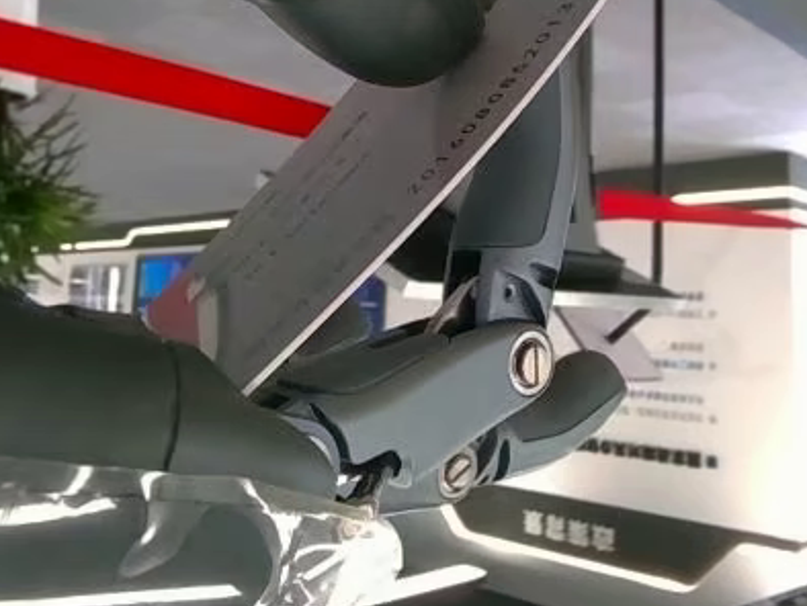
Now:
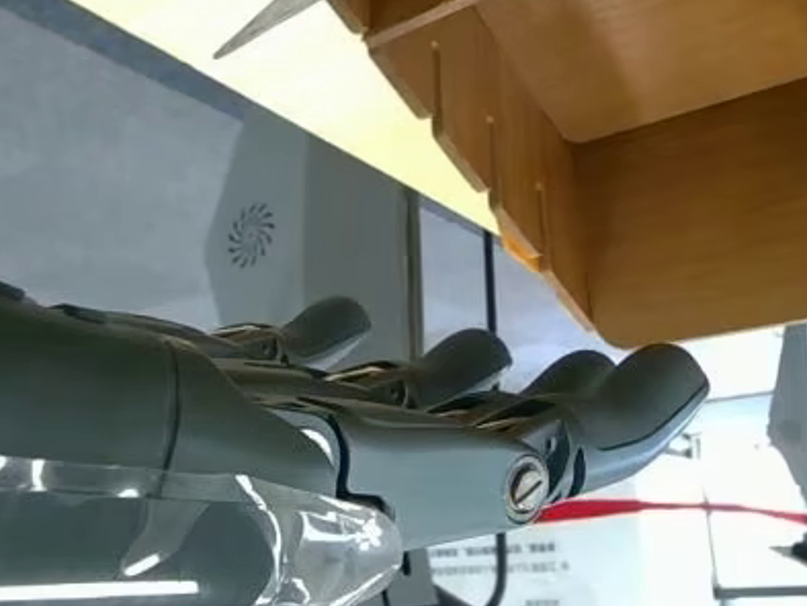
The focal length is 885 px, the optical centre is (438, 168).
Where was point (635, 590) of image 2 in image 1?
[780, 340]
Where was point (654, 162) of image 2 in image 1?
out of view
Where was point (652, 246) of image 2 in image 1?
out of view
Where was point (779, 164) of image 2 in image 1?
out of view
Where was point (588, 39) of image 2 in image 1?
out of view
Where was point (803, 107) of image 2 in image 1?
out of view
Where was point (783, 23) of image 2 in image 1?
out of view
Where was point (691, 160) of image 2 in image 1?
out of view
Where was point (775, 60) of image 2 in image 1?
out of view
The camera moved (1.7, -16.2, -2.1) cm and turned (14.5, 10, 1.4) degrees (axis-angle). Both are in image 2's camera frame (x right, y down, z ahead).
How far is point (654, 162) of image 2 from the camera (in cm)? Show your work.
Match in image 1: out of view, so can't triangulate
Depth by eye ~ 25.5 cm
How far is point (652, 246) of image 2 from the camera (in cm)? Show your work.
Match in image 1: out of view, so can't triangulate
Depth by eye ~ 24.5 cm
